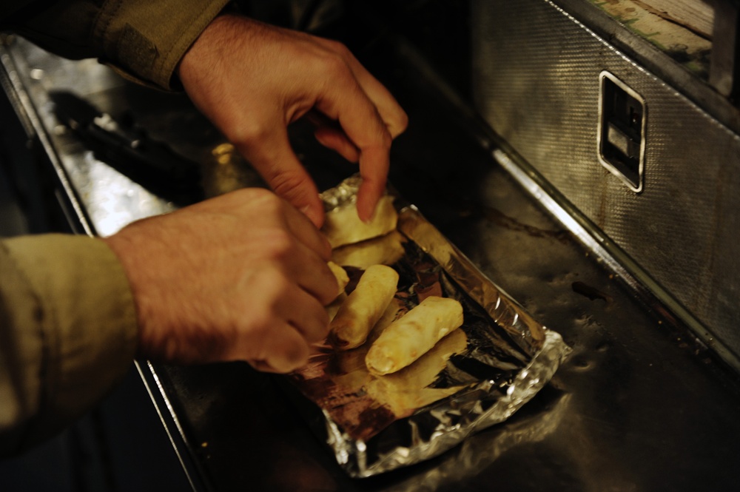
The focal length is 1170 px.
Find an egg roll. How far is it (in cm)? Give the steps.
Location: (414, 334)
Edges: (368, 368), (459, 302)
Apparent size = √((459 - 368)² + (368 - 302)²) = 112 px
Physical size ≈ 6.2 cm
Depth = focal length × physical size / apparent size = 1170 × 6.2 / 112 = 64.8 cm
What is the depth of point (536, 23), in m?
0.73
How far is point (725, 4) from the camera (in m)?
0.57
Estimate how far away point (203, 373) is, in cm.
66.9
